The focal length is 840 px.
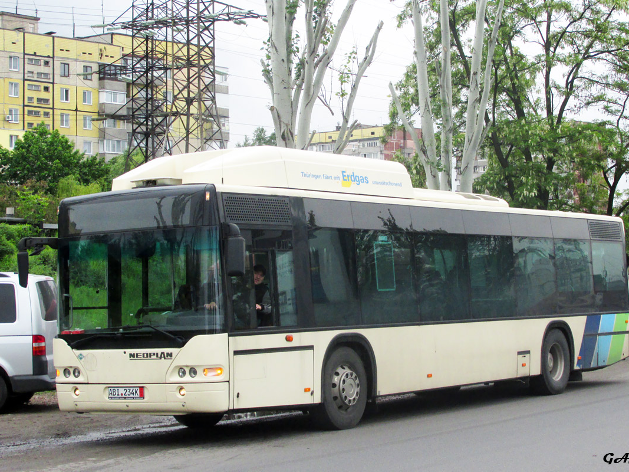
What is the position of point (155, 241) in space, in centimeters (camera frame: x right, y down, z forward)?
(-170, 5, 903)

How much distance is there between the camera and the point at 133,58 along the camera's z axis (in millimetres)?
44944

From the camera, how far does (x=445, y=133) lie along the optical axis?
2089cm

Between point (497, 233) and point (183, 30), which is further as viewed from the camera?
point (183, 30)

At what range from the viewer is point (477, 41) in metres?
21.2

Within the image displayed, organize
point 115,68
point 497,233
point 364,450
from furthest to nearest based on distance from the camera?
point 115,68 > point 497,233 > point 364,450

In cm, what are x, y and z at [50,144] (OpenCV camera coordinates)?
(-2033, -703, 6521)

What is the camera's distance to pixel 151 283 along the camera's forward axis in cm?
896

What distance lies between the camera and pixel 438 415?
11764 millimetres

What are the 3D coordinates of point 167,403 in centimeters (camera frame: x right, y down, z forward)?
(-153, 174, 877)

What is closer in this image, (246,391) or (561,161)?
(246,391)

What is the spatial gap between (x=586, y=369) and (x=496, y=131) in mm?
14548

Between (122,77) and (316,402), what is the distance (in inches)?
2940

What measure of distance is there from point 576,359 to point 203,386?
8351mm

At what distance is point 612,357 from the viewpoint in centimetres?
1548

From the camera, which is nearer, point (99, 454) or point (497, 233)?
point (99, 454)

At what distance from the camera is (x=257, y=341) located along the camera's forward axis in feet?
29.9

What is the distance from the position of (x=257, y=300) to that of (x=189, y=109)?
3289 centimetres

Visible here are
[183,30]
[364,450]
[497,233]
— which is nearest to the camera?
[364,450]

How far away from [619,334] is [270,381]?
29.1 feet

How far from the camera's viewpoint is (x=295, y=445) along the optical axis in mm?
9026

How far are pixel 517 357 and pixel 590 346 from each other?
241cm

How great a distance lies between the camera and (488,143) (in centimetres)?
2936
